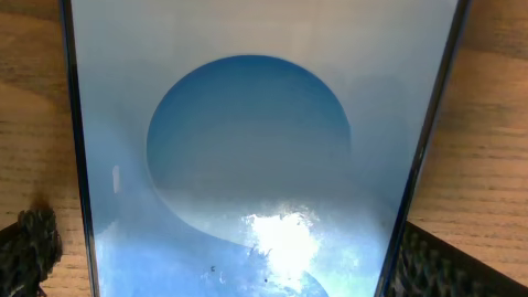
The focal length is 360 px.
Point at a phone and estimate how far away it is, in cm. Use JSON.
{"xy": [261, 25], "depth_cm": 6.7}
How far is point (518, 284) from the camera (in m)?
0.063
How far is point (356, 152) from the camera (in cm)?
7.6
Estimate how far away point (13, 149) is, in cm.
8.8
